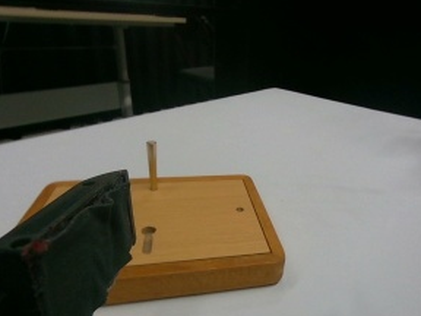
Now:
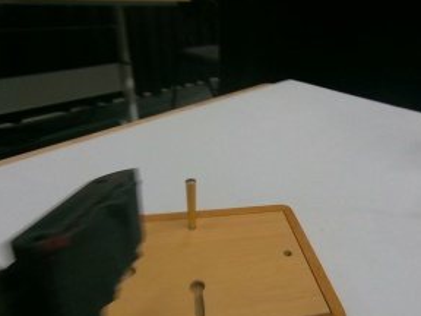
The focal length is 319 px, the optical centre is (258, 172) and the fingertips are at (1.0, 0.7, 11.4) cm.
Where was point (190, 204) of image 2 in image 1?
[152, 167]
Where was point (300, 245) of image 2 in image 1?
[253, 203]
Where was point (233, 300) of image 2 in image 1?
[180, 241]
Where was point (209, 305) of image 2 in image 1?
[157, 243]
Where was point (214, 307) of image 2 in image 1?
[161, 245]
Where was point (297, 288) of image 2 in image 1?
[243, 234]
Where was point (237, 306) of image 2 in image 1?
[183, 245]
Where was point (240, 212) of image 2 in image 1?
[201, 179]
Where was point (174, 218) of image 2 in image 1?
[138, 182]
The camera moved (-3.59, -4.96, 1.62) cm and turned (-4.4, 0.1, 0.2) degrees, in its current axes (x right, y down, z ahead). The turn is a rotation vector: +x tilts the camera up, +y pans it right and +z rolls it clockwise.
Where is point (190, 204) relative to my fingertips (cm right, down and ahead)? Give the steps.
Same point in image 1: (152, 167)
Lens distortion: small
With the camera's turn undone = (152, 167) rotated by (4.4, -0.1, -0.2) degrees = (151, 143)
Shift in y = 143 − 204 = -61 px
Pixels from centre = 143 − 172 = -29 px
Depth = (focal length × move down − pixels from centre × move ahead) / shift = (319 × (-4.96) − (-29) × 1.62) / (-61) = (-1582.24 − (-46.98)) / (-61) = -1535.26 / (-61) = 25.2 cm
Right of the camera = (x − centre x) × depth / focal length = (190 − 258) × 25.2 / 319 = -5.4 cm
Down from the camera = (y − centre y) × depth / focal length = (204 − 172) × 25.2 / 319 = 2.5 cm
Offset = (right, down, depth) − fingertips = (-5.4, 2.5, 25.2) − (1.0, 0.7, 11.4) = (-6.4, 1.8, 13.8) cm
Would the fingertips close on that exact spot? no
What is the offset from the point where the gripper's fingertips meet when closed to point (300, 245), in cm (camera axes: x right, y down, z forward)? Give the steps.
Same point in image 1: (253, 203)
Lens distortion: small
With the camera's turn undone = (253, 203) rotated by (4.4, -0.1, -0.2) degrees = (253, 178)
Shift in y = 178 − 245 = -67 px
Pixels from centre = 178 − 172 = 6 px
Depth = (focal length × move down − pixels from centre × move ahead) / shift = (319 × (-4.96) − 6 × 1.62) / (-67) = (-1582.24 − 9.72) / (-67) = -1591.96 / (-67) = 23.8 cm
Right of the camera = (x − centre x) × depth / focal length = (300 − 258) × 23.8 / 319 = 3.1 cm
Down from the camera = (y − centre y) × depth / focal length = (245 − 172) × 23.8 / 319 = 5.4 cm
Offset = (right, down, depth) − fingertips = (3.1, 5.4, 23.8) − (1.0, 0.7, 11.4) = (2.1, 4.7, 12.4) cm
Would the fingertips close on that exact spot? no
